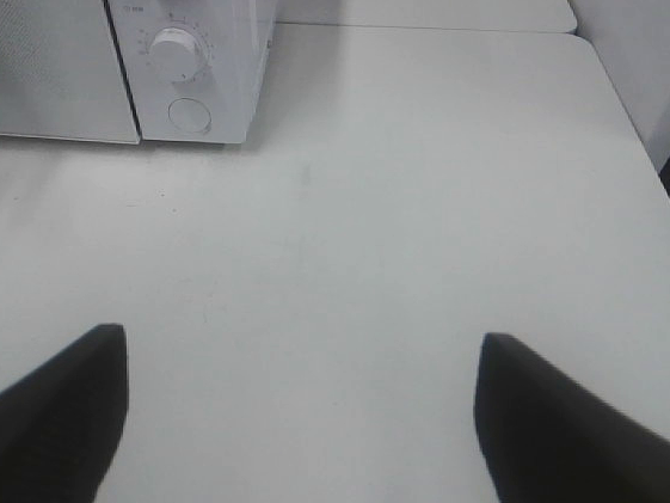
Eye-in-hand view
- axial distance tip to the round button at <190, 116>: 396 mm
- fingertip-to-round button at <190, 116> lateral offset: Left by 90 mm
